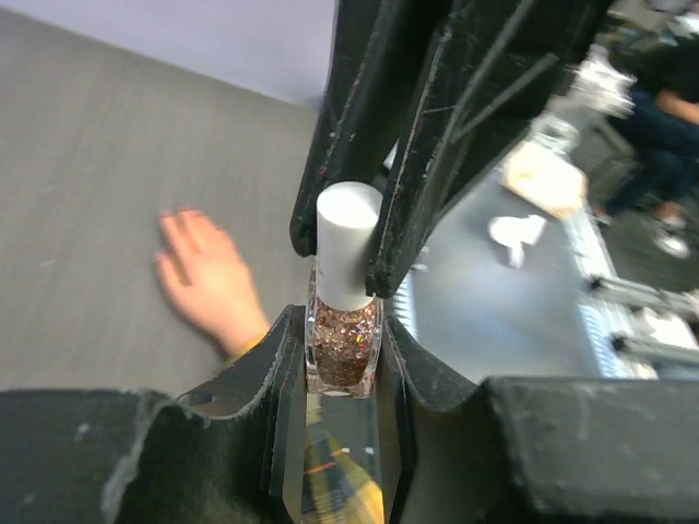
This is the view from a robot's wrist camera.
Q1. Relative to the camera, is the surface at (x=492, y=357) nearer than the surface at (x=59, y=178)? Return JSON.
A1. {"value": false}

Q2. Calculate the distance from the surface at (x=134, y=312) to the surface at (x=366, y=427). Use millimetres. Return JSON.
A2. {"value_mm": 270}

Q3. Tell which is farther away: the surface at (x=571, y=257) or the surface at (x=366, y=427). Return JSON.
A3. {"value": "surface at (x=571, y=257)"}

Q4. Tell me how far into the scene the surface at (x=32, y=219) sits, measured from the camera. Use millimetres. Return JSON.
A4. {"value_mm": 438}

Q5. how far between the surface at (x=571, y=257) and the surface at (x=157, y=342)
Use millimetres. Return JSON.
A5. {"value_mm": 710}

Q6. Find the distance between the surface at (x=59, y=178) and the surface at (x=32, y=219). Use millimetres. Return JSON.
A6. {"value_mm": 61}

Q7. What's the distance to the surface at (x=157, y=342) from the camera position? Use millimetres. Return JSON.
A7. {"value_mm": 425}

